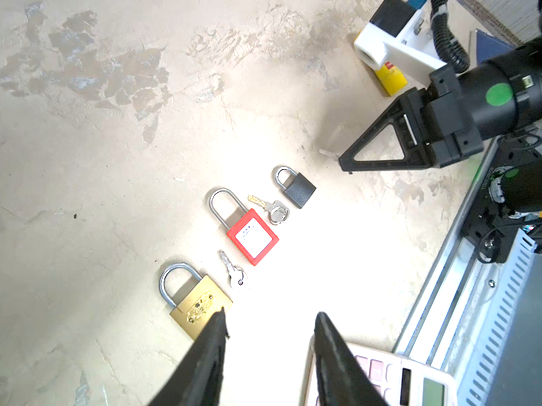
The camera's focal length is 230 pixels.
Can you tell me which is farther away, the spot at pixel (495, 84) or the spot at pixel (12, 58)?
the spot at pixel (12, 58)
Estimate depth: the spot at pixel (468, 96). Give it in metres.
about 0.177 metres
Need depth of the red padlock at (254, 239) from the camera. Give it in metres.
about 0.244 metres
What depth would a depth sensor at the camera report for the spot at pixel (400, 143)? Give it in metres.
about 0.211 metres
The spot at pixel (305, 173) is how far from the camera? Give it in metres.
about 0.289 metres
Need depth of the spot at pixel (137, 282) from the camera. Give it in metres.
about 0.234 metres
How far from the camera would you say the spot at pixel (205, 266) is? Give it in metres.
about 0.249 metres
